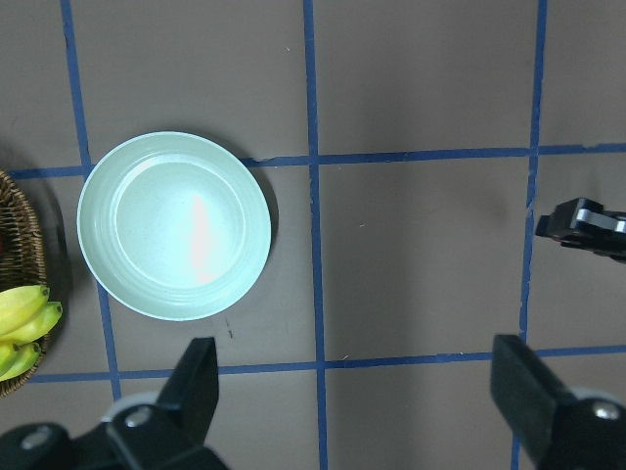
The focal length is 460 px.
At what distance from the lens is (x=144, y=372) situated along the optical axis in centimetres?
52.7

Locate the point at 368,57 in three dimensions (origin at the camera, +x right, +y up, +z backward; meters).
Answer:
(0.049, 0.181, -0.469)

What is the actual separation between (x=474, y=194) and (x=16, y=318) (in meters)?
0.468

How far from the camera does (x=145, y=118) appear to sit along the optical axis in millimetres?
472

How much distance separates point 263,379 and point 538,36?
1.570 ft

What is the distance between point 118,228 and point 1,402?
0.849ft

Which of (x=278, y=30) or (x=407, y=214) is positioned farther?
(x=407, y=214)

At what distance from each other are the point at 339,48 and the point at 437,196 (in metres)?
0.186

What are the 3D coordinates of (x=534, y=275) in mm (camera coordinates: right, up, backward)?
(244, -48, -523)

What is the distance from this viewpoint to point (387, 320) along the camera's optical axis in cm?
52.6

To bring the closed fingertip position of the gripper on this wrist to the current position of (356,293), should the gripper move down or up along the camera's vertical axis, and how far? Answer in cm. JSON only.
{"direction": "down", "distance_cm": 2.9}

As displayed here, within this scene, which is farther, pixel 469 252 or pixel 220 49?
pixel 469 252

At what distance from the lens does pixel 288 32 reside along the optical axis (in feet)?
1.514

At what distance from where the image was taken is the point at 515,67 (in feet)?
1.565

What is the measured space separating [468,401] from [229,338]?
29.5 cm

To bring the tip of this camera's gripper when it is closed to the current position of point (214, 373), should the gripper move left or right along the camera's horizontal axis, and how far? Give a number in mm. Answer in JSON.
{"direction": "left", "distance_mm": 44}

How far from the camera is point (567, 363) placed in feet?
1.793

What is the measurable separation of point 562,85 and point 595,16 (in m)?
0.075

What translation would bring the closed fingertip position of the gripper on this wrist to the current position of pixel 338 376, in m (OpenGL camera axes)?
(0.010, -0.129, -0.378)

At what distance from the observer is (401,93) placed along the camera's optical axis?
0.478 metres

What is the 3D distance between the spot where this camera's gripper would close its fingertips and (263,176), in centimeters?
35.1

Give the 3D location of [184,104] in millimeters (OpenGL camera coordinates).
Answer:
(-141, 133, -471)

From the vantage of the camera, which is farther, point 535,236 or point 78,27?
point 535,236

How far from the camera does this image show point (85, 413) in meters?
0.534

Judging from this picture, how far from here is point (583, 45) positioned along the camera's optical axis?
0.476 metres
